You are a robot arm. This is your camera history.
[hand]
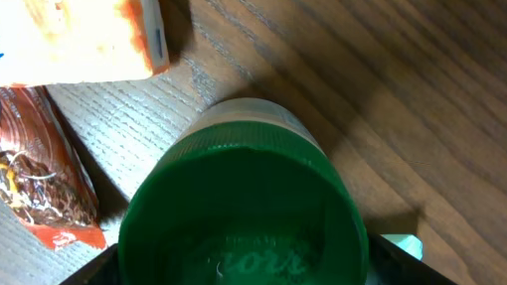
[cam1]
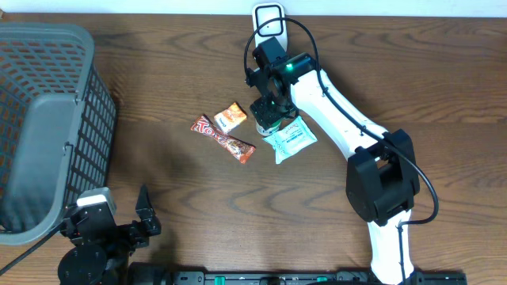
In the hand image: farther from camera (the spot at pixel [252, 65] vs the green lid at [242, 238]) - the spot at pixel [252, 65]
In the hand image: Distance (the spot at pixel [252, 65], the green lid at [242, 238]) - 0.091 meters
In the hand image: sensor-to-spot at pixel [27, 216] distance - 0.153 meters
